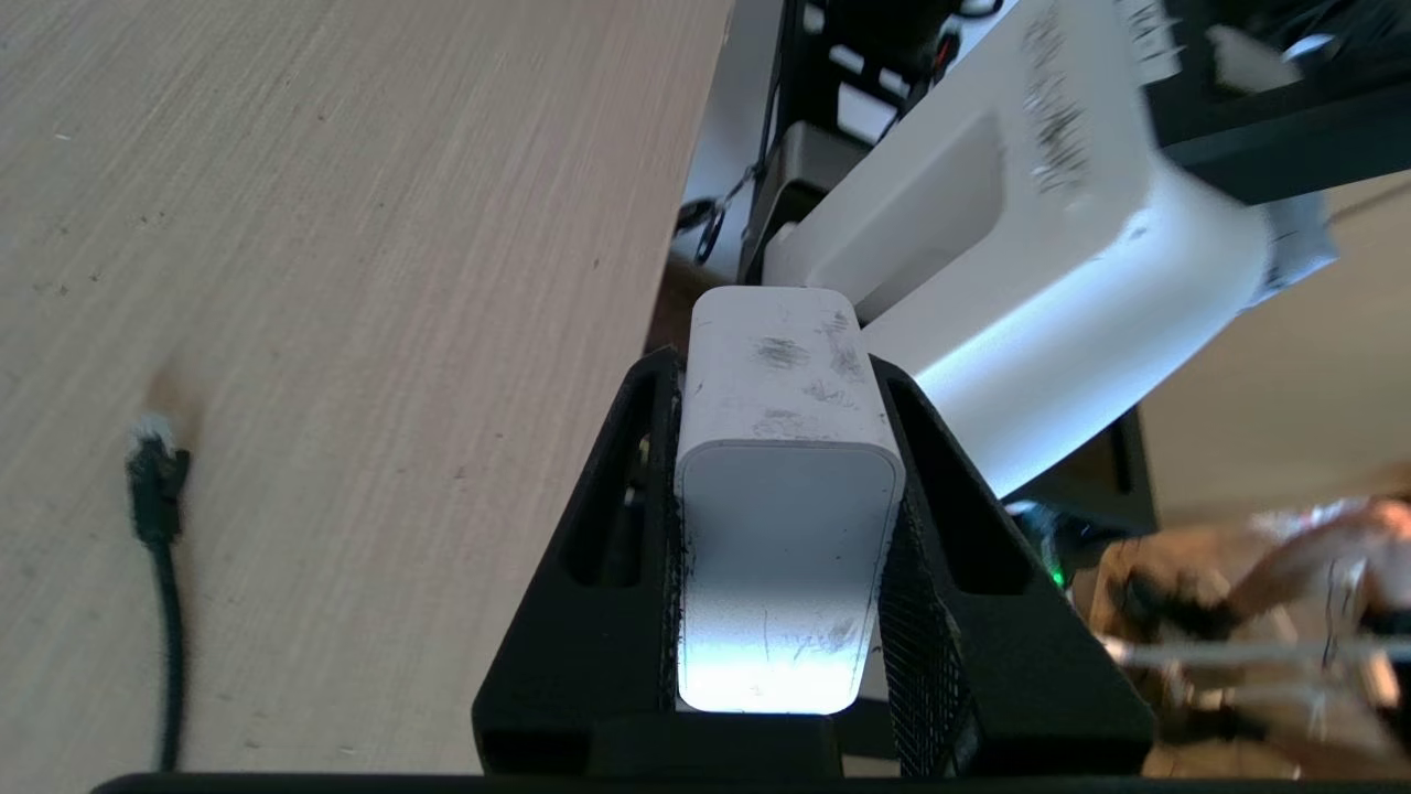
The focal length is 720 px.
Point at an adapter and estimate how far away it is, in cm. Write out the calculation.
Location: (785, 518)
Endpoints: (679, 498), (899, 503)
Size in pixels = sqrt((899 - 679)^2 + (503 - 498)^2) = 220 px
Actual size: about 3.0 cm
Depth = focal length * actual size / size in pixels = 720 * 3.0 / 220 = 9.8 cm
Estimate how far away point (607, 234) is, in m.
0.39
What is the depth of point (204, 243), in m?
0.29
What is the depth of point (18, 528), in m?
0.23
